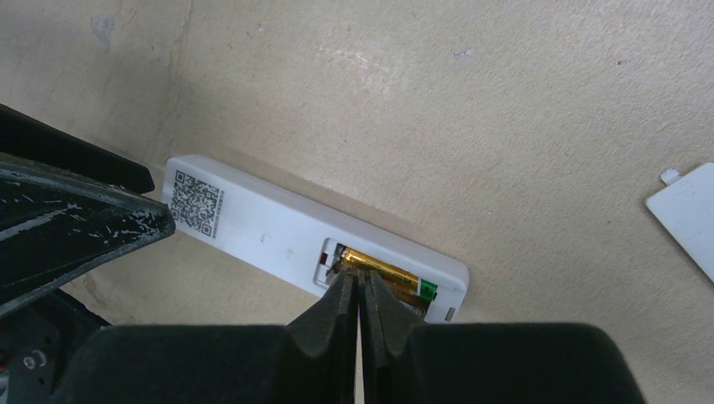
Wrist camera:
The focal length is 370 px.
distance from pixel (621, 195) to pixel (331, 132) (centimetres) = 12.0
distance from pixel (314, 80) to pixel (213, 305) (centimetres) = 14.2
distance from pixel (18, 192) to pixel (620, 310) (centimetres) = 21.8
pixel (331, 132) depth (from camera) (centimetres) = 16.7
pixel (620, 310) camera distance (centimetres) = 14.6
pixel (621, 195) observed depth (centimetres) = 13.7
